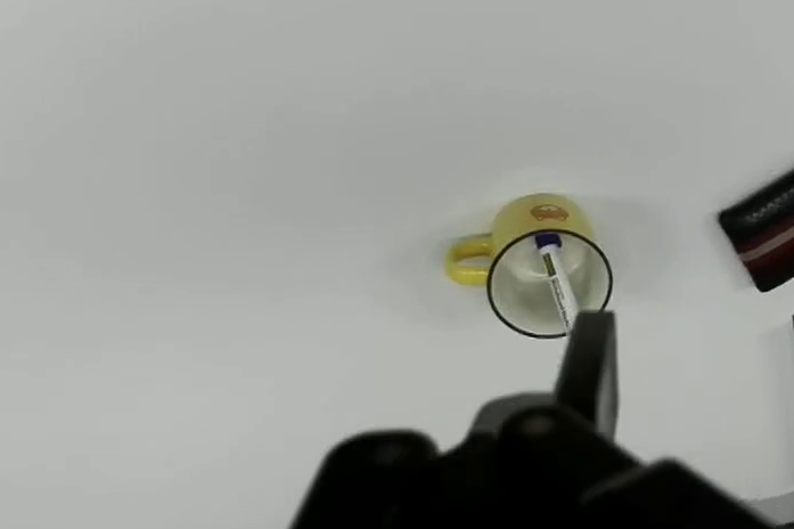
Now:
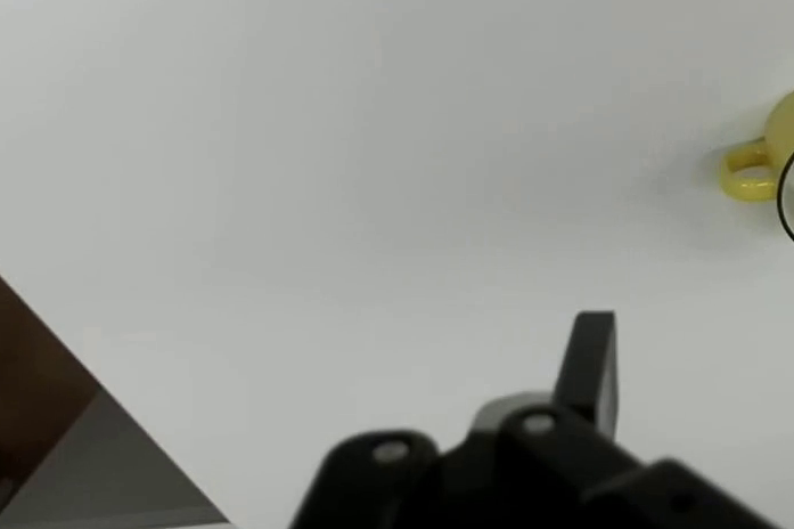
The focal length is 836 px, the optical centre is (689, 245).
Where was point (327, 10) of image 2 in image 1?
[100, 93]
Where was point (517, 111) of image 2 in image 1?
[272, 193]
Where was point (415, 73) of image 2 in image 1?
[179, 153]
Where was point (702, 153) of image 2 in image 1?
[434, 242]
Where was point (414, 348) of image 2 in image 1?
[151, 394]
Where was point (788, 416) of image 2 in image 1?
hidden
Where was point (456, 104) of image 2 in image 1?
[215, 182]
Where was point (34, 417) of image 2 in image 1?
out of view
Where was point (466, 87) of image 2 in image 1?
[226, 169]
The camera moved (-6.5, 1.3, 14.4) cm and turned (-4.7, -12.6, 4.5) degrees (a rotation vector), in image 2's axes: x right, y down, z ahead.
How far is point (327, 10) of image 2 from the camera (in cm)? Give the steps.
In image 1: (100, 93)
Lens distortion: small
With the camera's turn undone = (100, 93) rotated by (4.7, 12.6, -4.5) degrees = (324, 79)
Disparity in y = 79 − 10 = 69 px
Pixels from centre = 79 − 245 = -166 px
Depth = (focal length × move down − pixels from centre × move ahead) ÷ disparity = (836 × 1.3 − (-166) × 14.4) ÷ 69 = (1086.8 − (-2390.4)) ÷ 69 = 3477.2 ÷ 69 = 50.4 cm
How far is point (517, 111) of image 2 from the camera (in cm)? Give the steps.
In image 1: (272, 193)
Lens distortion: small
With the camera's turn undone = (272, 193) rotated by (4.7, 12.6, -4.5) degrees = (475, 154)
Disparity in y = 154 − 111 = 43 px
Pixels from centre = 154 − 245 = -91 px
Depth = (focal length × move down − pixels from centre × move ahead) ÷ disparity = (836 × 1.3 − (-91) × 14.4) ÷ 43 = (1086.8 − (-1310.4)) ÷ 43 = 2397.2 ÷ 43 = 55.7 cm
